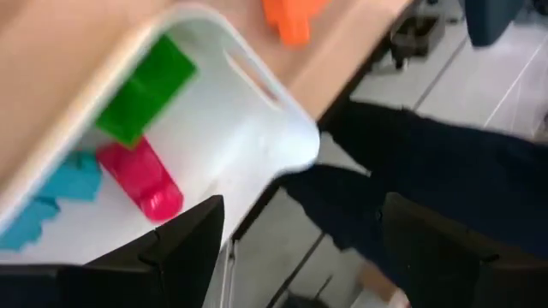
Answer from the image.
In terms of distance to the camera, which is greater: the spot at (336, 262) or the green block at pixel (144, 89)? the spot at (336, 262)
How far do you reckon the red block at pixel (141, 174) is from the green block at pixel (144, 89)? 58 millimetres
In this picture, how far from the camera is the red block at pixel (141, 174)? 183 millimetres
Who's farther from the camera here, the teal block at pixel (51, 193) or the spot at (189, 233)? the teal block at pixel (51, 193)
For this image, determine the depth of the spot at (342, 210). 742 millimetres
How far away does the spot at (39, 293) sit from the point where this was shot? 36 millimetres
